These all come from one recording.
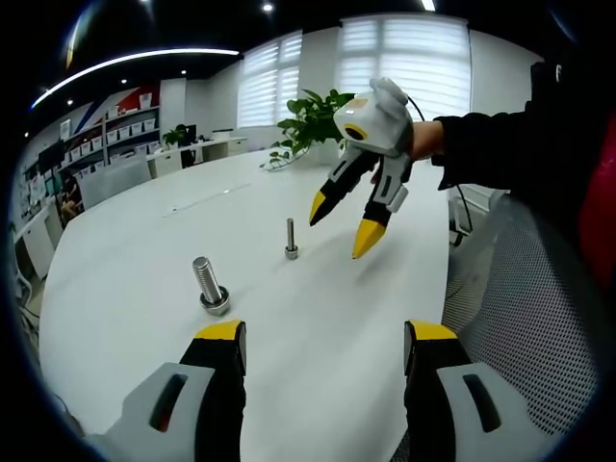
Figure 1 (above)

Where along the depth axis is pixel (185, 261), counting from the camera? 26.4 cm
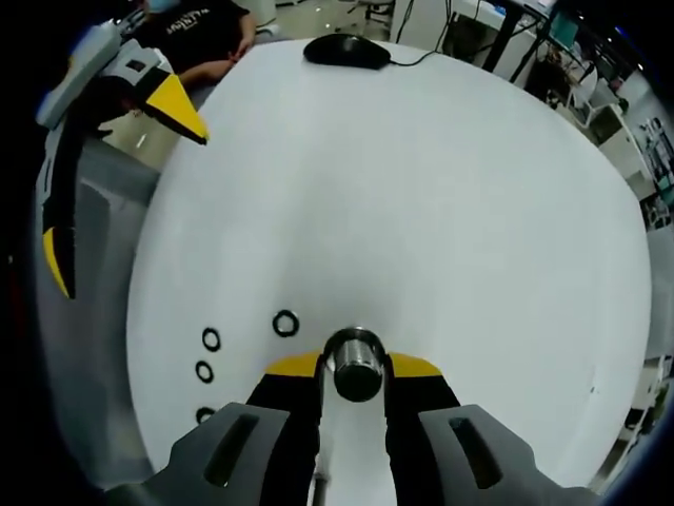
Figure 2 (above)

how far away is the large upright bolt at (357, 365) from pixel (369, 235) 9.5 cm
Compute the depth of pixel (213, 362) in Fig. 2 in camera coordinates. 13.3 cm
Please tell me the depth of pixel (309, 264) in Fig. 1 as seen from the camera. 28.6 cm
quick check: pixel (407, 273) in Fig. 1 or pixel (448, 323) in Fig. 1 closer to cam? Pixel (448, 323) in Fig. 1
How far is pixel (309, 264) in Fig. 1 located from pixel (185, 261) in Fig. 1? 19.5 cm
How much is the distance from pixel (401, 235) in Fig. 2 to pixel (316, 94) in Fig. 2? 17.0 cm
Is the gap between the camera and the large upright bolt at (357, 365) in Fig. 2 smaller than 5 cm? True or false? False
